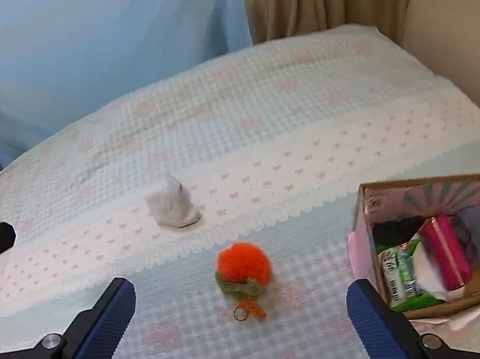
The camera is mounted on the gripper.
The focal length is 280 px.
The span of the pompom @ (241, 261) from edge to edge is 7.1 cm.
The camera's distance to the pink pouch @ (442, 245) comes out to 28.8 cm.
